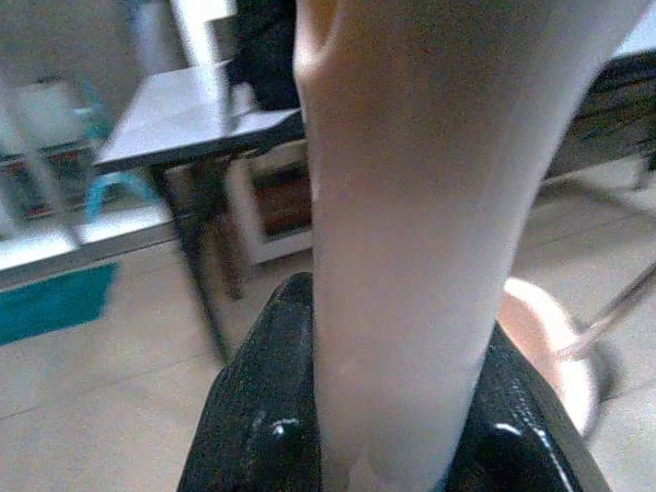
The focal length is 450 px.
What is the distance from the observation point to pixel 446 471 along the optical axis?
2.35 inches

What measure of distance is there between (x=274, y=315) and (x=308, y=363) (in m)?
0.012

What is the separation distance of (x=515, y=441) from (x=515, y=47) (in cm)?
4.6

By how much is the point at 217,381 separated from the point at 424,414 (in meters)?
0.029

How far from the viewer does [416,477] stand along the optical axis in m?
0.059

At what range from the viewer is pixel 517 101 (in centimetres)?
4.8

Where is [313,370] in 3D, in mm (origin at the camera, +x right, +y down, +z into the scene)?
(-2, 18, 62)

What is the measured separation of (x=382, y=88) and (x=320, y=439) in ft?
0.156

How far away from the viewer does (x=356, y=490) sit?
6.1 centimetres

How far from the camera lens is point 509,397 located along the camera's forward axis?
5.7 centimetres

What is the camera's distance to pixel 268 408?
5.6 cm

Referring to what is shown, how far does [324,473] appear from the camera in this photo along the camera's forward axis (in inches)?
2.49

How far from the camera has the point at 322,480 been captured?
2.47 inches

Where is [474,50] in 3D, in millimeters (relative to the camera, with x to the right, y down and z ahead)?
(15, -21, 46)

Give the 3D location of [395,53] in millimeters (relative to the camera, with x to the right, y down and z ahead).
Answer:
(7, -21, 49)

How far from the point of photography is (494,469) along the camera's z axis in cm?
5.5
